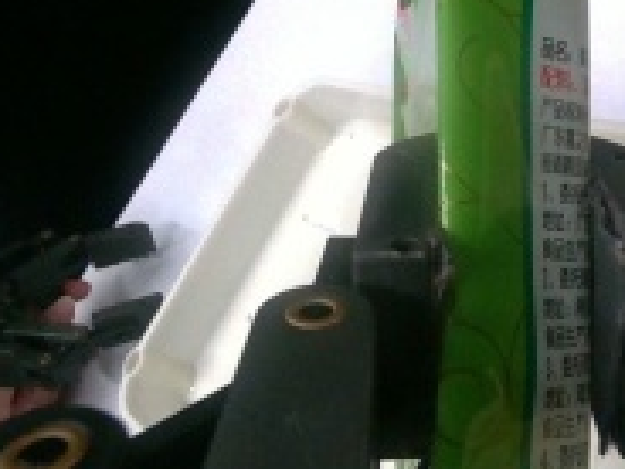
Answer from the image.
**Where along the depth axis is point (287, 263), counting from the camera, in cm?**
43 centimeters

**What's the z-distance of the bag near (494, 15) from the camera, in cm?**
8 centimeters

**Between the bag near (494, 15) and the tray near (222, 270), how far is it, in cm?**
37 centimeters

